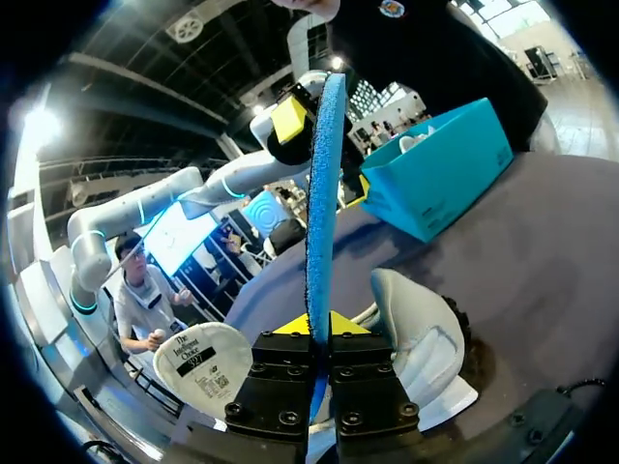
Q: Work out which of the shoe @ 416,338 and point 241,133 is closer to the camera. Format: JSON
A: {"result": "shoe @ 416,338"}
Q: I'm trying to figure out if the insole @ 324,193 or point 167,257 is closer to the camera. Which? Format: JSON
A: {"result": "insole @ 324,193"}
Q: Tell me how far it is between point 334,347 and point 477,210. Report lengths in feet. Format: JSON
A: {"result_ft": 1.0}
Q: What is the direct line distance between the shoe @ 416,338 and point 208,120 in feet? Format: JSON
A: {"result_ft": 23.7}
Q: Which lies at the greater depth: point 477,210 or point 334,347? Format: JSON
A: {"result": "point 477,210"}
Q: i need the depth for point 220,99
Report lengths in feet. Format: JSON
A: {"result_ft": 14.8}
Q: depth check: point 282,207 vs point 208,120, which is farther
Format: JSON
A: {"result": "point 208,120"}
